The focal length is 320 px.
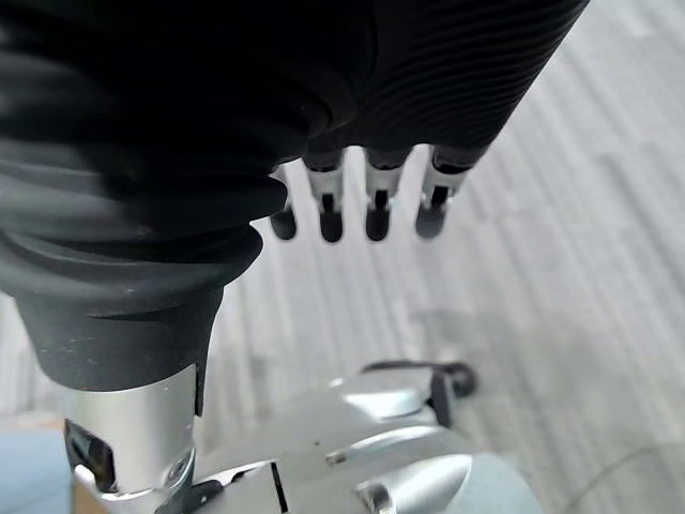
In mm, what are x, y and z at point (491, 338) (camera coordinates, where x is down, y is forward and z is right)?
(122, 576, 277)

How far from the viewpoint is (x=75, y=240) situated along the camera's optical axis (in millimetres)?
52

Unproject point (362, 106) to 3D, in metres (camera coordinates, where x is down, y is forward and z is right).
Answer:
(-0.036, 0.072, 0.006)

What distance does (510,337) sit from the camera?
573 mm

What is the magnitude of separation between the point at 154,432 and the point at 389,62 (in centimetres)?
10.6

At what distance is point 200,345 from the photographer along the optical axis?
86mm

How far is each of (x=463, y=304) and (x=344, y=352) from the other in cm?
24.0

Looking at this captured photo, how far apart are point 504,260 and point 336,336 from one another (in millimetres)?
349

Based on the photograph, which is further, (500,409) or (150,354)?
(500,409)

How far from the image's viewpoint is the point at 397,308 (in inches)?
24.31

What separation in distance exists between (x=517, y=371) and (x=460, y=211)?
12.31 inches

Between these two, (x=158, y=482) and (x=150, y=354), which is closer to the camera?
(x=150, y=354)

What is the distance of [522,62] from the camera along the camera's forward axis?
0.06 metres

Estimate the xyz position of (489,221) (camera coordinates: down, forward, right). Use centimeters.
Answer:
(-9.7, 64.1, 30.4)

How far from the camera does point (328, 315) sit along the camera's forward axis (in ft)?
2.10

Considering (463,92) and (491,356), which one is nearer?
(463,92)

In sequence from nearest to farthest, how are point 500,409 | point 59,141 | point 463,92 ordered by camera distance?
1. point 59,141
2. point 463,92
3. point 500,409

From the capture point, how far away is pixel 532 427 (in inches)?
20.80

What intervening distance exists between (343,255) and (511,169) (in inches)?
15.29

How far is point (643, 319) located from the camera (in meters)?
0.55

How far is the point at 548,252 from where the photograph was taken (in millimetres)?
607

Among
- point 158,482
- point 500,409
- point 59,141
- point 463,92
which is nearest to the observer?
point 59,141

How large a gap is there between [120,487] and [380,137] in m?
0.13
